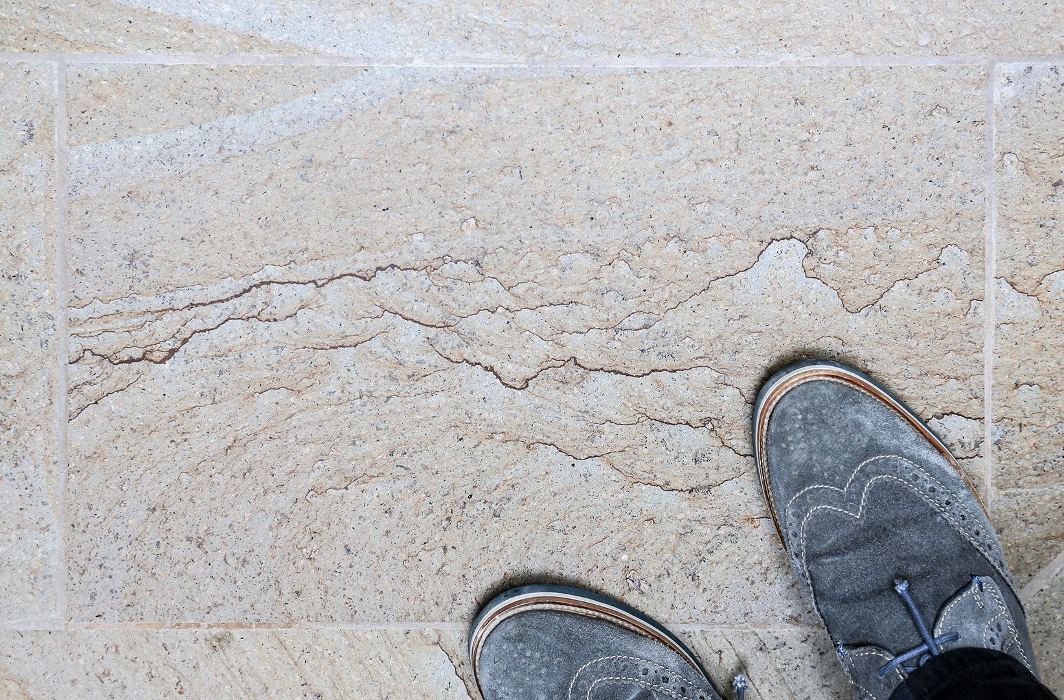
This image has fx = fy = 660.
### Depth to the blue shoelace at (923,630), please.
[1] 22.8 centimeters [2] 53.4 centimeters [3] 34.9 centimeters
3

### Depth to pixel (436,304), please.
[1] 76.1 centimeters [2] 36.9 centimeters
2

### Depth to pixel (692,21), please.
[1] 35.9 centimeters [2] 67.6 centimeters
1

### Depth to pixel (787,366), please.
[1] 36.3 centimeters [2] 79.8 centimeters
1

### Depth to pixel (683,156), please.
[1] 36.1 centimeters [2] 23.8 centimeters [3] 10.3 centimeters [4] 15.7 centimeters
1

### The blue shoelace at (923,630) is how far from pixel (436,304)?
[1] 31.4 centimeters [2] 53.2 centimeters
1

